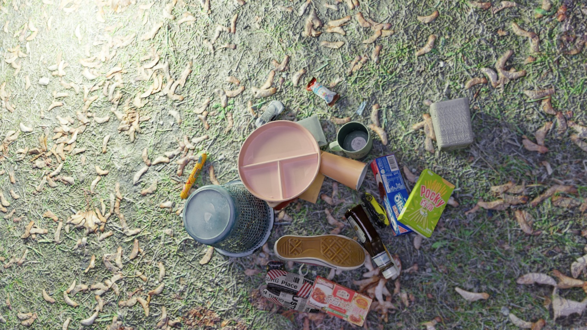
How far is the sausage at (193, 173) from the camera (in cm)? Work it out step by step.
Edge pixels: (205, 152), (181, 199)
Actual size: about 16.0 cm
Size in pixels = sqrt((205 - 181)^2 + (199 - 152)^2) = 53 px
Focal length: about 420 px
Distance from the camera = focal length * actual size / size in pixels = 420 * 16.0 / 53 = 126.8 cm
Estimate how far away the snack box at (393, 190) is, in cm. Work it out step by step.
Edge pixels: (381, 156), (407, 233)
Actual size: about 20.9 cm
Size in pixels = sqrt((407 - 381)^2 + (233 - 156)^2) = 81 px
Distance from the camera = focal length * actual size / size in pixels = 420 * 20.9 / 81 = 108.4 cm
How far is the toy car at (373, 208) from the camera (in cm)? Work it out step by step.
Edge pixels: (365, 192), (385, 227)
Actual size: about 10.7 cm
Size in pixels = sqrt((385 - 365)^2 + (227 - 192)^2) = 40 px
Distance from the camera = focal length * actual size / size in pixels = 420 * 10.7 / 40 = 112.3 cm
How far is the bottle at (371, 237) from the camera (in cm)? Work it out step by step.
Edge pixels: (351, 207), (392, 278)
Actual size: about 21.0 cm
Size in pixels = sqrt((392 - 351)^2 + (278 - 207)^2) = 82 px
Distance from the camera = focal length * actual size / size in pixels = 420 * 21.0 / 82 = 107.6 cm
